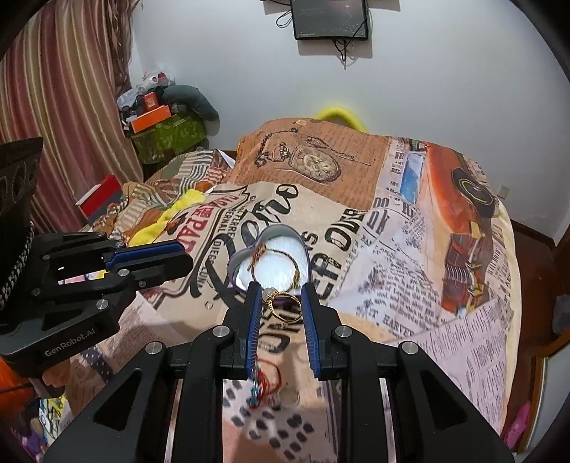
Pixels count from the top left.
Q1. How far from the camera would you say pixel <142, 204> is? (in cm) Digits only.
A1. 76.8

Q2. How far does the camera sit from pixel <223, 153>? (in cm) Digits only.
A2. 91.4

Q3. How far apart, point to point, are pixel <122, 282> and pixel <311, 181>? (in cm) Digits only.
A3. 39.3

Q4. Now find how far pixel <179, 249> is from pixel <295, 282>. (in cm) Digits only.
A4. 14.4

